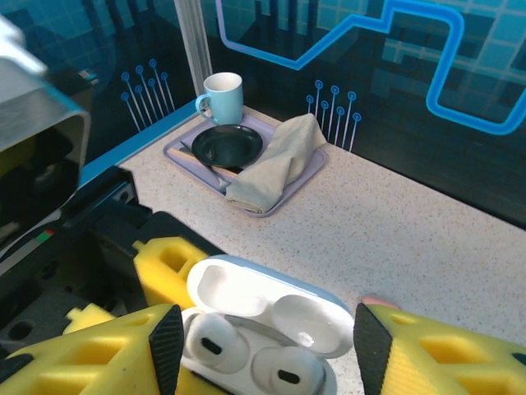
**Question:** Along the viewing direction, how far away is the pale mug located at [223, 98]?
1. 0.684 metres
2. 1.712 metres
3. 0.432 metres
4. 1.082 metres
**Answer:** 1

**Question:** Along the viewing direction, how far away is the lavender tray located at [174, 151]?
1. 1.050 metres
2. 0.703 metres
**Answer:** 2

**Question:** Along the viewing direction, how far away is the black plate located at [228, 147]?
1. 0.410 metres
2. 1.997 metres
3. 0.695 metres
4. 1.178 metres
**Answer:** 3

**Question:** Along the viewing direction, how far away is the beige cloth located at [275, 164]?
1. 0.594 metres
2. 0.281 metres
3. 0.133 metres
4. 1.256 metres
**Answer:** 1

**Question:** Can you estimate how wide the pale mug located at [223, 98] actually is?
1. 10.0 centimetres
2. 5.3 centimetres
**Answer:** 1

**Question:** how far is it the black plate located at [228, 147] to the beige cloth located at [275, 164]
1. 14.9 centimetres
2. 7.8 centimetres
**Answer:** 1

